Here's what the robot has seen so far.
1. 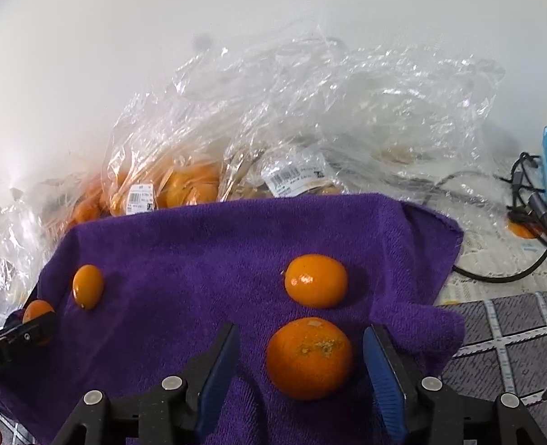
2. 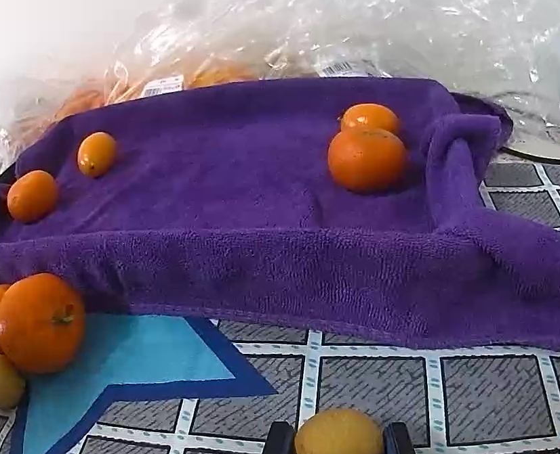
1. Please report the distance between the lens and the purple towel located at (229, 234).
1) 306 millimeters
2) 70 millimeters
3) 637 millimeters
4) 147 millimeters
4
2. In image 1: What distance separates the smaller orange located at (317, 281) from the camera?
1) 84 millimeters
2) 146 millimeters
2
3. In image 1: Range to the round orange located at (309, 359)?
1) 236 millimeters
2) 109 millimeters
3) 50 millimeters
2
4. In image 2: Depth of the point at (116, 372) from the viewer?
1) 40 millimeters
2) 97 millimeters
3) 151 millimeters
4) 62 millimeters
3
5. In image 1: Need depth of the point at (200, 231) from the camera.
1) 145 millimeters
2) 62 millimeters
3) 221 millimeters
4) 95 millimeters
3
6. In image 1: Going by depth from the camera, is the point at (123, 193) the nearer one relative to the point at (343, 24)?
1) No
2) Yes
1
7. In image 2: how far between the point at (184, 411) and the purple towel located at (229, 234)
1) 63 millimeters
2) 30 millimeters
1
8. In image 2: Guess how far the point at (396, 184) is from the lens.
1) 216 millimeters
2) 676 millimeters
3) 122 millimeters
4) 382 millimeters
1
